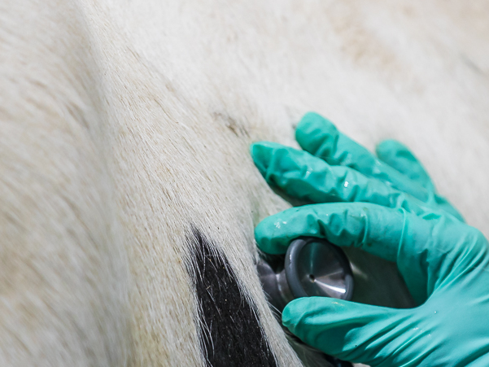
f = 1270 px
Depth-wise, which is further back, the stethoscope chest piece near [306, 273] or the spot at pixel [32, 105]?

Between the stethoscope chest piece near [306, 273] and the spot at pixel [32, 105], the more distant from the lens is the stethoscope chest piece near [306, 273].

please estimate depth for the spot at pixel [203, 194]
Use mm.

The spot at pixel [203, 194] lies at roughly 628 mm from the camera.

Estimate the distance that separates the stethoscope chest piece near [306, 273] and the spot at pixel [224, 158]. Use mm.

Going straight from the stethoscope chest piece near [306, 273] to the spot at pixel [224, 158] covers 74 mm.

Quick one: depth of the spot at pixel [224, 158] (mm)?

The distance between the lens and the spot at pixel [224, 158] is 656 mm.

